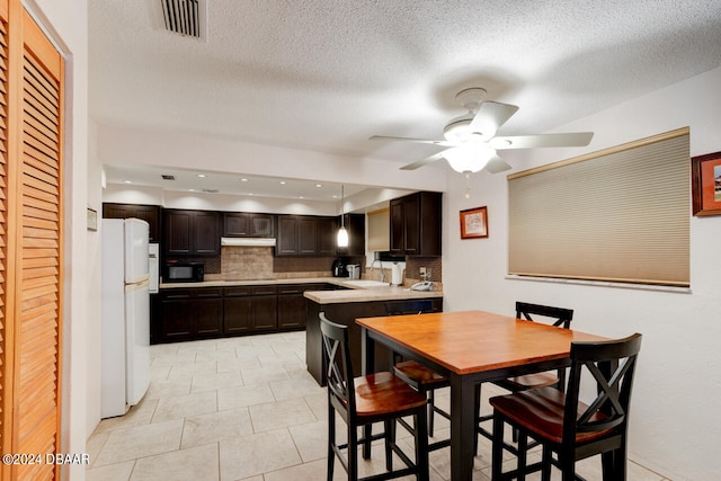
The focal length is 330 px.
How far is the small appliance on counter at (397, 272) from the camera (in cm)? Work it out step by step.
Endpoints: (398, 262), (397, 286)
Actual size ≈ 35.6 cm
Size in pixels = sqrt((398 - 397)^2 + (286 - 262)^2) = 24 px
Depth = focal length * actual size / size in pixels = 330 * 35.6 / 24 = 489.5 cm
